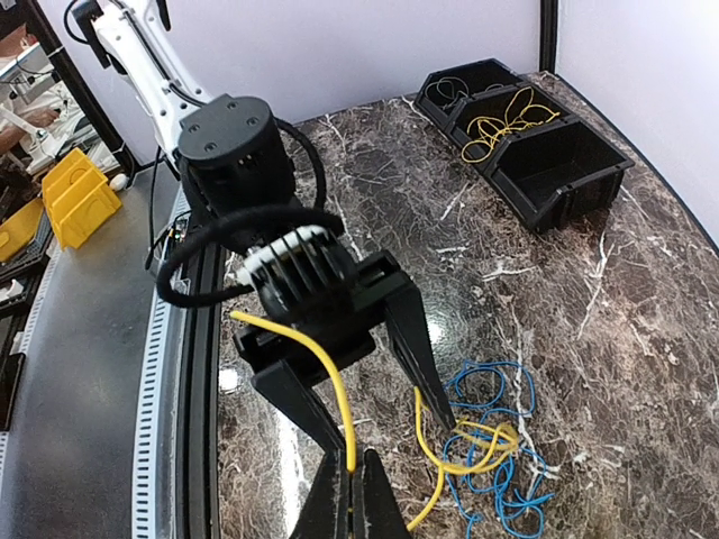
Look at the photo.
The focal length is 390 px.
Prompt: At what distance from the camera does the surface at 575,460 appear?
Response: Roughly 30.0 cm

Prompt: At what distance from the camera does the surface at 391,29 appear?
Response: Roughly 66.9 cm

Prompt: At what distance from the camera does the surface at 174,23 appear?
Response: Roughly 58.2 cm

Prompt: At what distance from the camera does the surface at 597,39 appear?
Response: Roughly 53.5 cm

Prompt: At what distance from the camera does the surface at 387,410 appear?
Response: Roughly 38.1 cm

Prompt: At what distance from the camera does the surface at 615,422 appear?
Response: Roughly 30.8 cm

